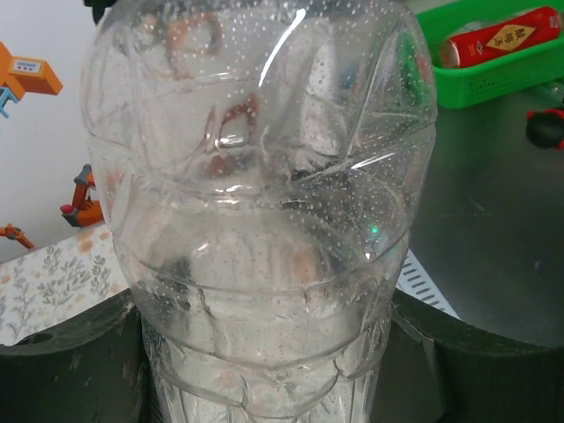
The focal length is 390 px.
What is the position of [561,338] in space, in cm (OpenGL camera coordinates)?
(30.3, -13.8, -43.3)

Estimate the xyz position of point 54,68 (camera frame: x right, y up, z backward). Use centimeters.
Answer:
(-36.8, 23.1, -61.4)

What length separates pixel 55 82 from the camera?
62.9 centimetres

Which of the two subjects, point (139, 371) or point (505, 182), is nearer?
point (139, 371)

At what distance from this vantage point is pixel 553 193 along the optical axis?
22.04 inches

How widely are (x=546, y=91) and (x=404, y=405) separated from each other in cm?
80.1

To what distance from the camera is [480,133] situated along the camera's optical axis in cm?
67.4

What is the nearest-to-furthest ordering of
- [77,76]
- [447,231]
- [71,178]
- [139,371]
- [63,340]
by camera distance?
1. [63,340]
2. [139,371]
3. [447,231]
4. [77,76]
5. [71,178]

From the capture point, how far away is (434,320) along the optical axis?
89 mm

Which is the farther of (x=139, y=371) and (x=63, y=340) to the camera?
(x=139, y=371)

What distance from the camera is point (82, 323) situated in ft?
0.27

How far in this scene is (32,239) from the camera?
808 millimetres

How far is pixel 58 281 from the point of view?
0.67m

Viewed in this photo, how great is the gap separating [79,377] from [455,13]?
0.94 meters

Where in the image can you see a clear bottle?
[258,226]

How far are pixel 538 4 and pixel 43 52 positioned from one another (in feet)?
3.06

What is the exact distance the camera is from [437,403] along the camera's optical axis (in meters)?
0.07

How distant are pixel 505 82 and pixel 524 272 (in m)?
0.37
